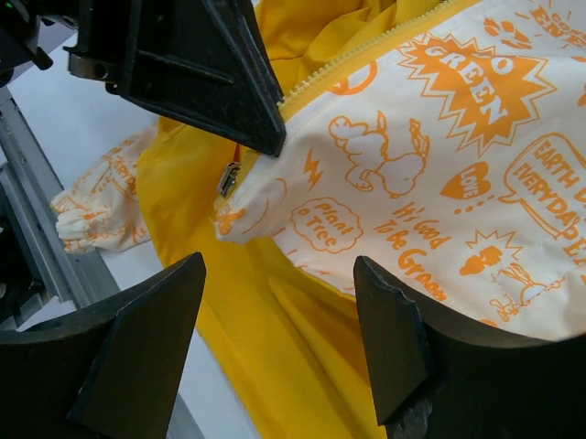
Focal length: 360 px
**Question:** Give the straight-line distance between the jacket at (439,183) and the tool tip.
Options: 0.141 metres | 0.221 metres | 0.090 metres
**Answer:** 0.090 metres

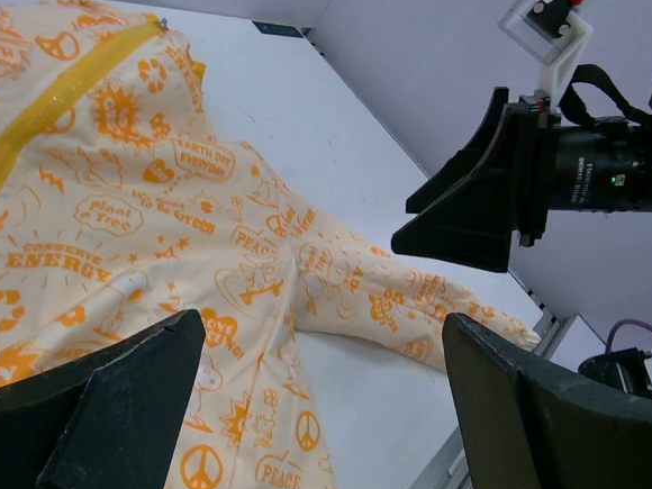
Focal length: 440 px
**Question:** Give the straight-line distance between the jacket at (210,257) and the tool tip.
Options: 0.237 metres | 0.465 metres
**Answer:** 0.237 metres

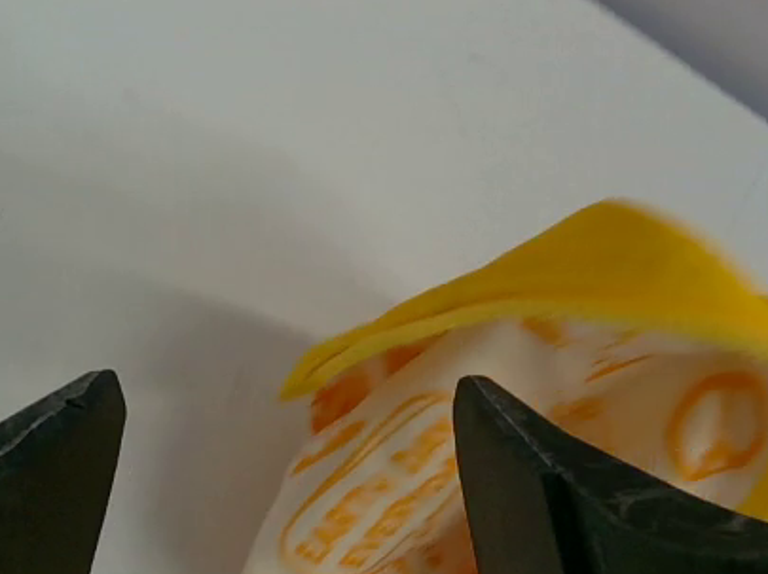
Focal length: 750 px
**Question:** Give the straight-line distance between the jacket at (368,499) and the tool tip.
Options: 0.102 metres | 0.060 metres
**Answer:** 0.060 metres

